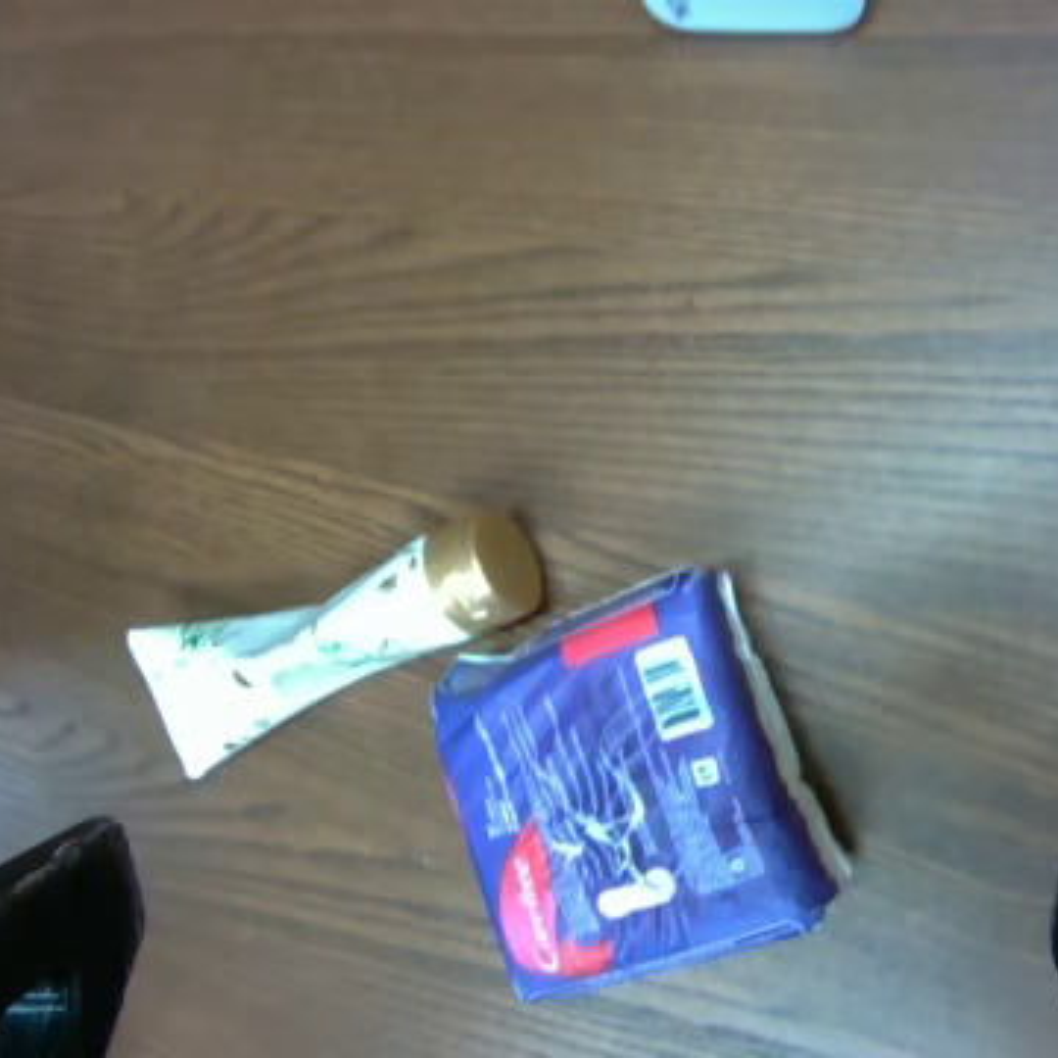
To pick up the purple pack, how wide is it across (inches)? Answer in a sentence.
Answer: The true width of the purple pack is 5.0 in.
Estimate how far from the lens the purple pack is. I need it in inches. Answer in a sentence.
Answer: From where the picture was taken, the purple pack is about 13.0 in away.
